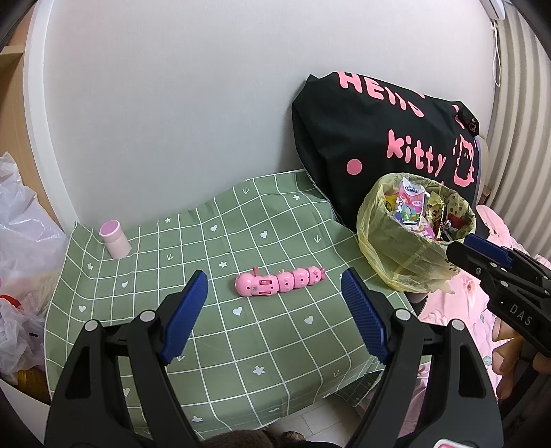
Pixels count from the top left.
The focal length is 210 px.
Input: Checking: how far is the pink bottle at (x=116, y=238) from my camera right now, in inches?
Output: approximately 12.9 in
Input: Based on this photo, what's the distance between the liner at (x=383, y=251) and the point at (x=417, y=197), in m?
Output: approximately 0.125 m
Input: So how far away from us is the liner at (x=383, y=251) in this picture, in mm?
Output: approximately 338 mm
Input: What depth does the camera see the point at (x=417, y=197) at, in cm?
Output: approximately 33.3 cm
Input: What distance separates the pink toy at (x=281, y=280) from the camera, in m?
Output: approximately 0.314 m
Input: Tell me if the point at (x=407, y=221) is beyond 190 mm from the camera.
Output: yes
